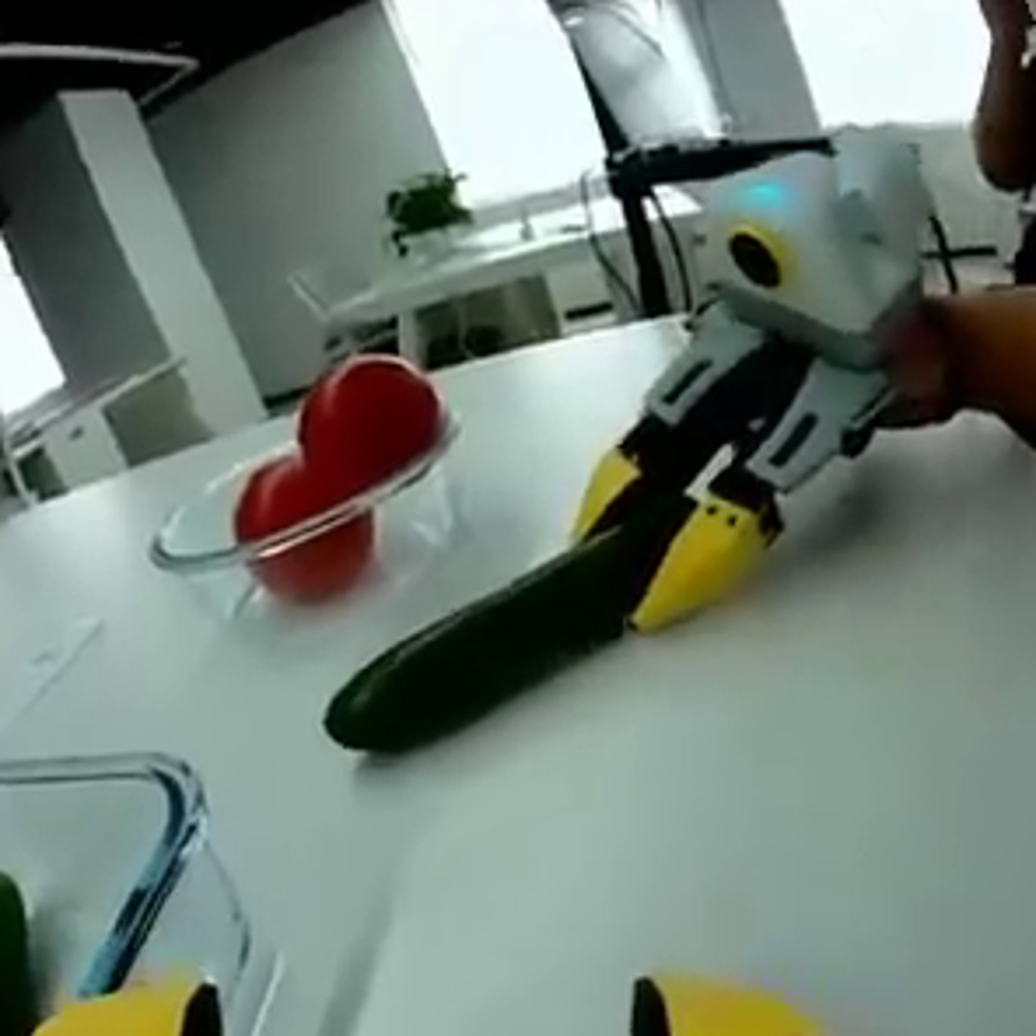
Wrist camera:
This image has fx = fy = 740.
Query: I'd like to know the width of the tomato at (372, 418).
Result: About 6.6 centimeters across.
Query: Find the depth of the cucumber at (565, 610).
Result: Roughly 25.2 centimeters from the viewpoint.
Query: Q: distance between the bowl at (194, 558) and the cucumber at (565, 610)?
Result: Just about 16.2 centimeters.
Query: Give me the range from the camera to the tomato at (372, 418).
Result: It's roughly 32.2 centimeters from the lens.
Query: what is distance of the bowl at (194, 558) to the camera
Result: It's 31.2 centimeters away.
